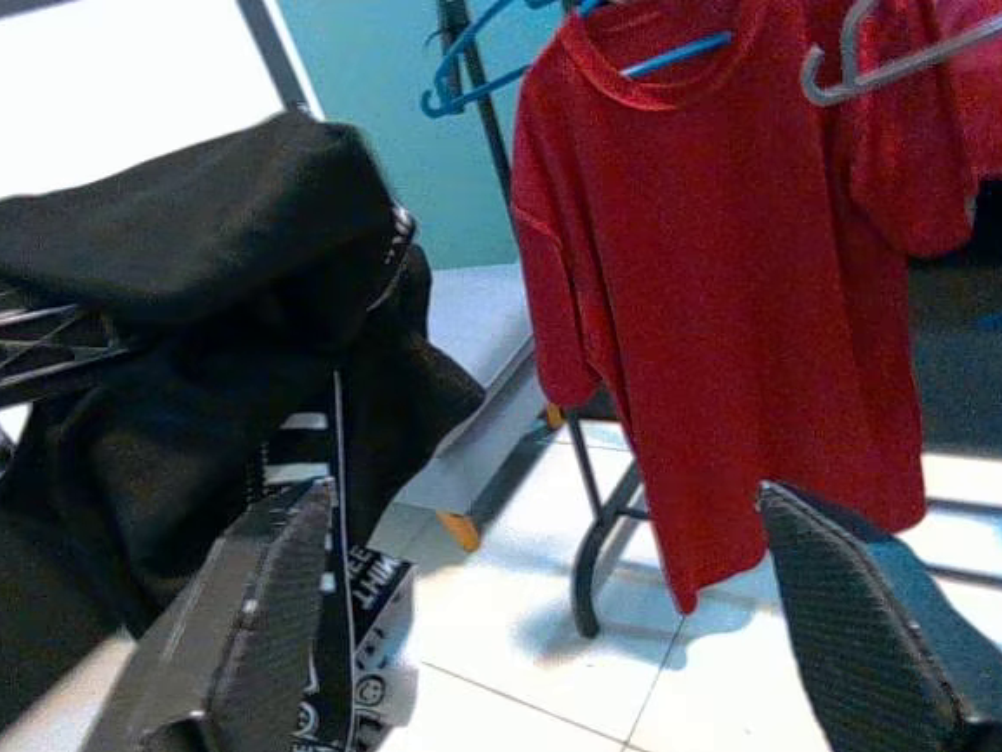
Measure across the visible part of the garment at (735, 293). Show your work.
True size ~ 35.2 cm
Endpoints: (535, 327), (904, 266)
Size in the image = sqrt((904 - 535)**2 + (327 - 266)**2) = 374 px
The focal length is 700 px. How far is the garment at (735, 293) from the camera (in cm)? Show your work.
Depth = focal length * true size / size in the image = 700 * 35.2 / 374 = 65.9 cm
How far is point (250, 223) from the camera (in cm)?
14.5
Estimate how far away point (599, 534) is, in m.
0.970
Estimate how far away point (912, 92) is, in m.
0.548
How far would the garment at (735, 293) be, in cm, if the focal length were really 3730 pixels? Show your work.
Depth = focal length * true size / size in the image = 3730 * 35.2 / 374 = 351.1 cm
